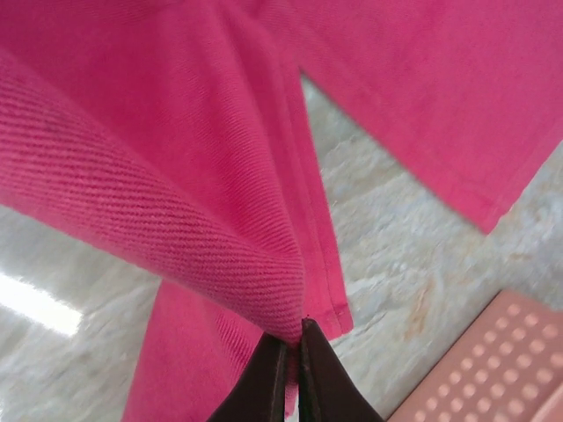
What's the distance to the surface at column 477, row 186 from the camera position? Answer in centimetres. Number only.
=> 26.6
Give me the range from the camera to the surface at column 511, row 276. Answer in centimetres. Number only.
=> 30.6
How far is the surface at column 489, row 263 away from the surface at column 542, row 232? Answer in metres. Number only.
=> 0.059
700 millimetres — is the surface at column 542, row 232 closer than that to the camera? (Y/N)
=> Y.
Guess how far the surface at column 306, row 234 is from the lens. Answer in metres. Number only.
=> 0.225
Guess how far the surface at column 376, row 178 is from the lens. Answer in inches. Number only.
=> 9.4
